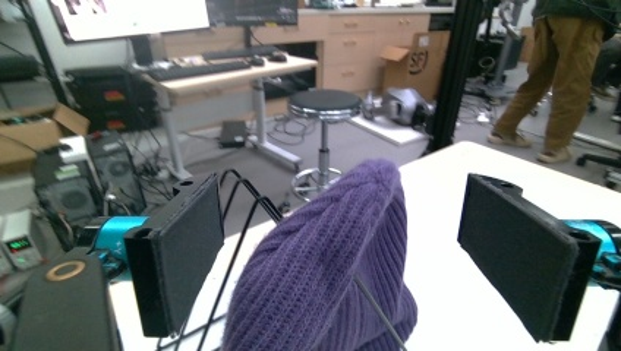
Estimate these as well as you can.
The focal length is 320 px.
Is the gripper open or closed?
Wide open
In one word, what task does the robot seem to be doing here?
Grasping
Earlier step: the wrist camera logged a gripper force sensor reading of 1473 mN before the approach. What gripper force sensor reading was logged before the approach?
The reading logged before the approach was 1473 mN.
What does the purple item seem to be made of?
It seems to be made of knitted yarn.
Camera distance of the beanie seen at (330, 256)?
149 mm from the camera.
